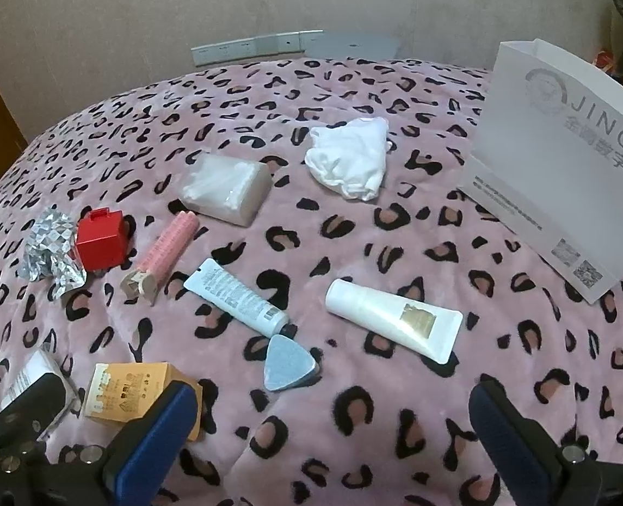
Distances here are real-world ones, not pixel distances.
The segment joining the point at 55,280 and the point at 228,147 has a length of 0.263 meters.
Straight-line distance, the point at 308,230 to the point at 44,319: 0.313 meters.
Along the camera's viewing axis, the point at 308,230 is 0.322 meters out.
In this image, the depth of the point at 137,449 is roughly 0.066 meters.
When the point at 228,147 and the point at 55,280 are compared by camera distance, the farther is the point at 228,147.
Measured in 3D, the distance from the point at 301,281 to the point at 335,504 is 0.185 meters.
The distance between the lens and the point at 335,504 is 0.178 meters.
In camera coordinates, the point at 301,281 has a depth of 0.293 meters.
